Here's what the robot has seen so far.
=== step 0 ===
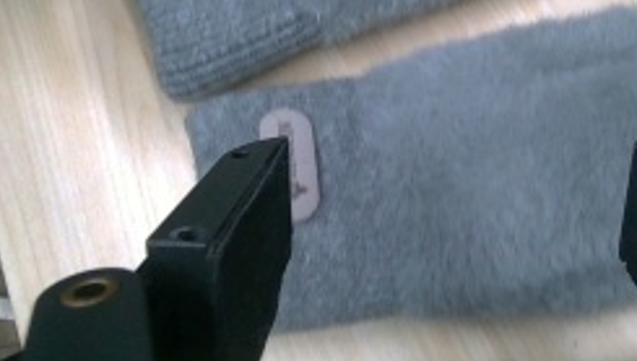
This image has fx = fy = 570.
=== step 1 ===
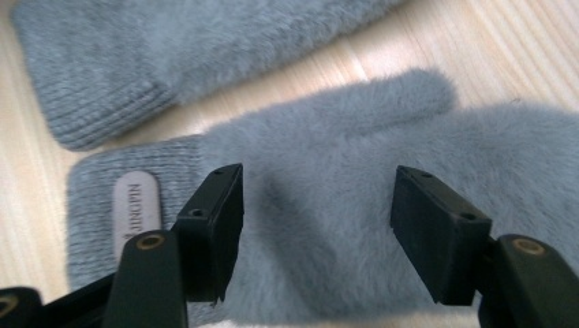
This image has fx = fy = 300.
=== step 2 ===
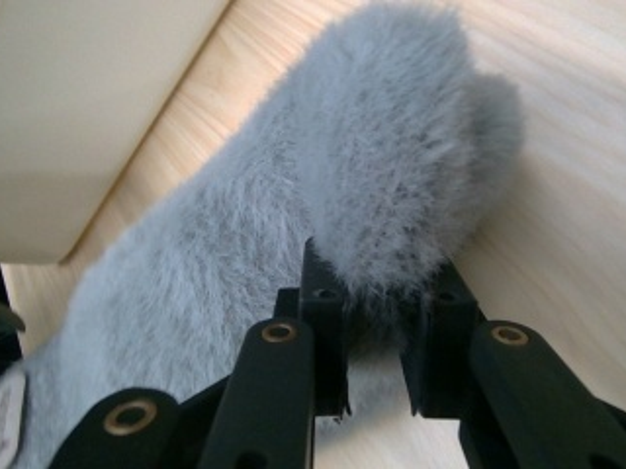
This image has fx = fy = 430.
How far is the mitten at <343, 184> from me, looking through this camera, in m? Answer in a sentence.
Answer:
Looking through the camera, the mitten at <343, 184> is about 0.091 metres away.
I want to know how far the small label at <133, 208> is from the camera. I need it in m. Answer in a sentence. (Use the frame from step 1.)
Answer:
By my estimate, the small label at <133, 208> is 0.113 metres from the camera.
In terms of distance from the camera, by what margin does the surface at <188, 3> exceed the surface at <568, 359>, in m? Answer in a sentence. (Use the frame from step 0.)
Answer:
From the camera, the surface at <188, 3> is more distant than the surface at <568, 359> by 0.027 metres.
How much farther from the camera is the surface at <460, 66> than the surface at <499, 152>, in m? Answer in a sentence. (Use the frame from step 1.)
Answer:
Along the optical axis, the surface at <460, 66> is offset behind the surface at <499, 152> by 0.031 metres.
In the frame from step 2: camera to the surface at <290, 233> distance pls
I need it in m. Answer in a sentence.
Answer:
The distance from the camera to the surface at <290, 233> is 0.111 metres.
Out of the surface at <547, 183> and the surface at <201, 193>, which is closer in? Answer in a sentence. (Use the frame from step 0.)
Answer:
Of the two, the surface at <547, 183> and the surface at <201, 193>, the one nearest the camera is the surface at <201, 193>.
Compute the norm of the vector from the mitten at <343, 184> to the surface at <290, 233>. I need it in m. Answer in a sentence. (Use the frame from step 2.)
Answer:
Measured in 3D, the distance from the mitten at <343, 184> to the surface at <290, 233> is 0.026 metres.
